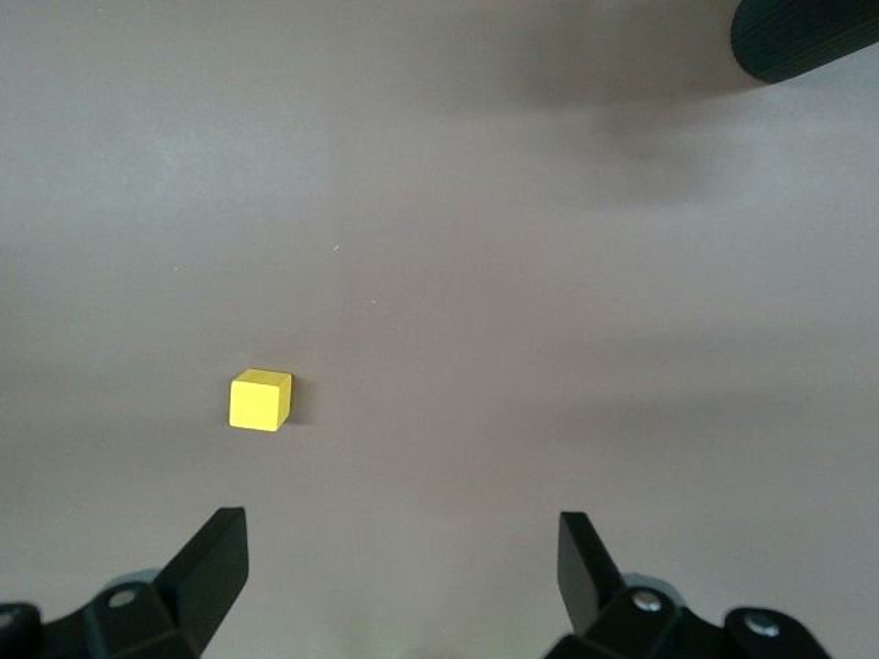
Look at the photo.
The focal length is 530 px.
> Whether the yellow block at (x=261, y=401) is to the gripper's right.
nope
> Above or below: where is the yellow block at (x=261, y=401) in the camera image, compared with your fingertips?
above
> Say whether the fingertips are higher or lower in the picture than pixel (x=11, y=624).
higher
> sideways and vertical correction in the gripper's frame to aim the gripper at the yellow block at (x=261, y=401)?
170 millimetres to the left, then 54 millimetres down
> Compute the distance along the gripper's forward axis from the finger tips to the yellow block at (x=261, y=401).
about 372 millimetres
